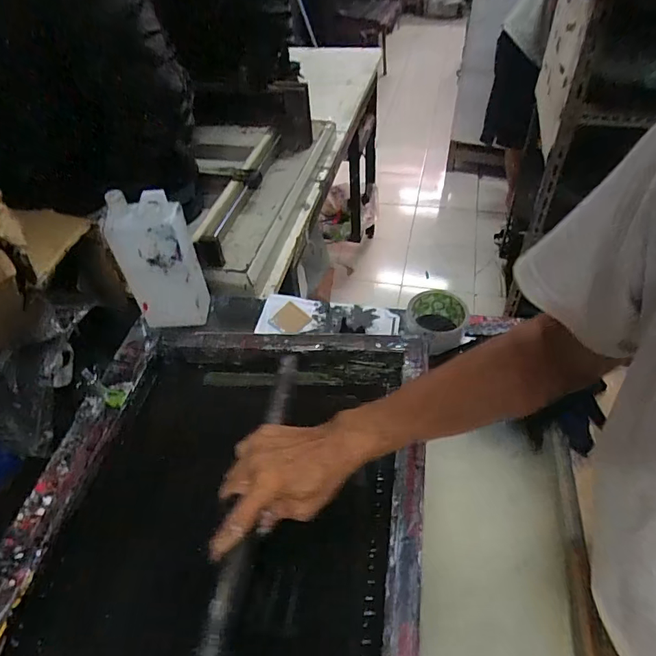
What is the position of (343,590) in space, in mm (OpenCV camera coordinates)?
(14, 243, 420)

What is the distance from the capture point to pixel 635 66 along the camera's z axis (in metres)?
1.00

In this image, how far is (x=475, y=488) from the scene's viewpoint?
1.826ft

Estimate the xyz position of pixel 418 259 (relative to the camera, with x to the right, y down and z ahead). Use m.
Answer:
(0.414, -0.313, 2.081)

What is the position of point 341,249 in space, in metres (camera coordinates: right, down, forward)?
(0.054, -0.316, 1.824)

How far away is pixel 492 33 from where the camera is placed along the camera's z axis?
184.5 cm

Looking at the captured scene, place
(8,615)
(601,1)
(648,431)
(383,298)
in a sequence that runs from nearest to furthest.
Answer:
(648,431), (8,615), (601,1), (383,298)

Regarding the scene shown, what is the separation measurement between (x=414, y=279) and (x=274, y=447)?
172.6 centimetres

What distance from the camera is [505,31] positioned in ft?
5.00

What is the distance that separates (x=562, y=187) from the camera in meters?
1.18

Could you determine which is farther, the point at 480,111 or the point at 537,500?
the point at 480,111

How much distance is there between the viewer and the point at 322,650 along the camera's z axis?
1.282 feet

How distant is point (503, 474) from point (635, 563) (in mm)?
268

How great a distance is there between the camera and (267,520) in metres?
0.42

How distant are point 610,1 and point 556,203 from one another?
45.1cm

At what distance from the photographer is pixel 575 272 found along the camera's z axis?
0.35 meters

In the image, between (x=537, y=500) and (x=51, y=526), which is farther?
(x=537, y=500)

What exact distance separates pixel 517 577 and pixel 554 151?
100.1 cm

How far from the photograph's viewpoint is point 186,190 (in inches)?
37.00

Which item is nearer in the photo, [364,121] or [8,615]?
[8,615]

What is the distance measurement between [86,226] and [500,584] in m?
0.76

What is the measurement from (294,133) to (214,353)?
2.115 ft

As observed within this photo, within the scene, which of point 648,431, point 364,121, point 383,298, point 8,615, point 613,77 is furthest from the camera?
point 383,298
